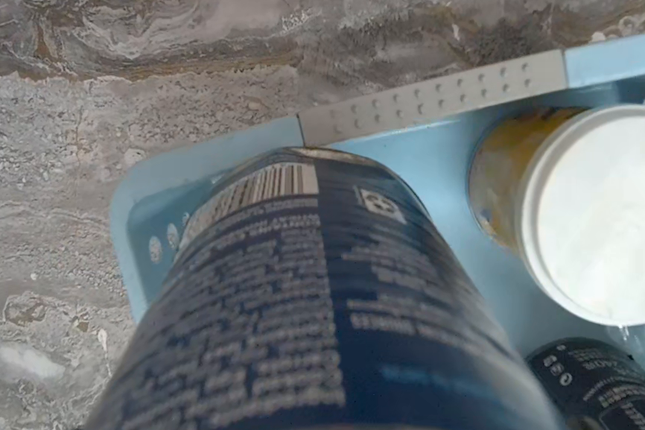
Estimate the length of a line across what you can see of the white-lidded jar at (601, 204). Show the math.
Physical size ≈ 6.3 cm
Edge pixels: (595, 109), (609, 326)
Size in pixels = sqrt((609 - 595)^2 + (326 - 109)^2) = 217 px
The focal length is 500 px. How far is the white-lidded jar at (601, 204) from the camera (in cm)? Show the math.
Distance from the camera = focal length * physical size / size in pixels = 500 * 6.3 / 217 = 14.5 cm
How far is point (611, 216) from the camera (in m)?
0.152
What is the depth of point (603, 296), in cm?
15.5
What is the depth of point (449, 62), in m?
0.224
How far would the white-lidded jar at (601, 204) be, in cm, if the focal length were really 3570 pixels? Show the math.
Distance from the camera = focal length * physical size / size in pixels = 3570 * 6.3 / 217 = 103.6 cm
